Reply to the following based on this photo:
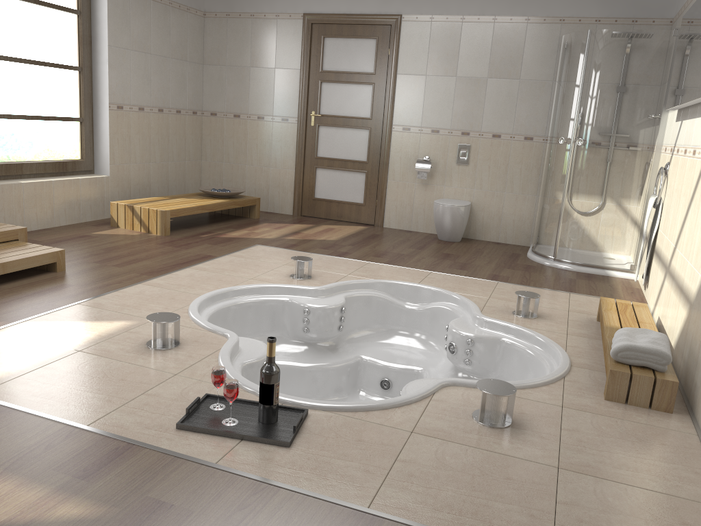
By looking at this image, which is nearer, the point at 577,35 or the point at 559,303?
the point at 559,303

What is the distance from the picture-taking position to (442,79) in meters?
5.98

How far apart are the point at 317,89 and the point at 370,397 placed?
3.79 meters

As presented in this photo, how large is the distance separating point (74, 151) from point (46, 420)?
4.09m

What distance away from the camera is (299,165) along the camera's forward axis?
263 inches

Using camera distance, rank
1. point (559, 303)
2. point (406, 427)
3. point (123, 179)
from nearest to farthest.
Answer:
point (406, 427) < point (559, 303) < point (123, 179)

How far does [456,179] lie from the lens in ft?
20.1

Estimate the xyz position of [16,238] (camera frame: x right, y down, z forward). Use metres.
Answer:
(-2.19, -0.16, 3.98)

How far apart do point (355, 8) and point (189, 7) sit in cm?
181

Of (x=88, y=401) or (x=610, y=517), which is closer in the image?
(x=610, y=517)

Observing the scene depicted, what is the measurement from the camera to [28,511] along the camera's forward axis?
1596mm

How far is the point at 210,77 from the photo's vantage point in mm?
6865

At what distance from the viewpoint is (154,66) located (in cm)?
610

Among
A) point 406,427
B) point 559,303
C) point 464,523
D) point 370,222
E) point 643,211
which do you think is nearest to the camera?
point 464,523

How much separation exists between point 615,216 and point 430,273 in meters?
1.62

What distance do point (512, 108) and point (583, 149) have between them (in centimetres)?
114

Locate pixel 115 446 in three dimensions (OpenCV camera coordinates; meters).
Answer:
(-0.75, 0.58, 1.93)

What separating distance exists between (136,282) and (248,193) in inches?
132

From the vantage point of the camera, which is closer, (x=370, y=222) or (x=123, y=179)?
(x=123, y=179)

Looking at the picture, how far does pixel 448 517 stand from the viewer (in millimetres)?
1702

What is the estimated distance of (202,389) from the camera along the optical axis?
237 cm

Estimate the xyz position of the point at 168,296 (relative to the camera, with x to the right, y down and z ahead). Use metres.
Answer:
(-1.06, 0.19, 3.52)

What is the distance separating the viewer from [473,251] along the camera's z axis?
18.2 feet
